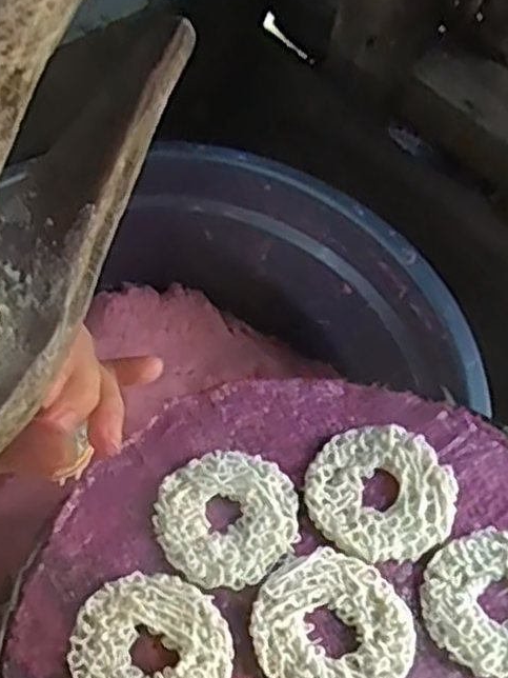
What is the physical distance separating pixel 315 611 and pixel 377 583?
0.036 m

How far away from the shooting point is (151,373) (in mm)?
324

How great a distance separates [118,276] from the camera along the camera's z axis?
667mm

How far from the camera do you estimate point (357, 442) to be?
17.75 inches

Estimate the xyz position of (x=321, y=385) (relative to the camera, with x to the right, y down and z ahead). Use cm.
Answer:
(3.8, 3.2, 47.1)

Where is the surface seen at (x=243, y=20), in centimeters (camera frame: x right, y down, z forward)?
(-1.3, -23.5, 63.8)

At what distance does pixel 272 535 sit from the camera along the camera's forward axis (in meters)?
0.412

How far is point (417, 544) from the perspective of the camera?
1.373ft

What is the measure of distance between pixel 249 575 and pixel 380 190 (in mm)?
477

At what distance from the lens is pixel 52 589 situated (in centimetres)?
37.9

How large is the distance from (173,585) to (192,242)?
1.067 ft

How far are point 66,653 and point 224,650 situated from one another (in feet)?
0.266

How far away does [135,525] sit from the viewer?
40.9cm

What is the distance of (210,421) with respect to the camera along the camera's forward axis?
1.471 feet

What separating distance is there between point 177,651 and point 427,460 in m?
0.178

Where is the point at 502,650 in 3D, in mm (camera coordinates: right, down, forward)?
(125, 160, 387)

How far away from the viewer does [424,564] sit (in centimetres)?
41.5
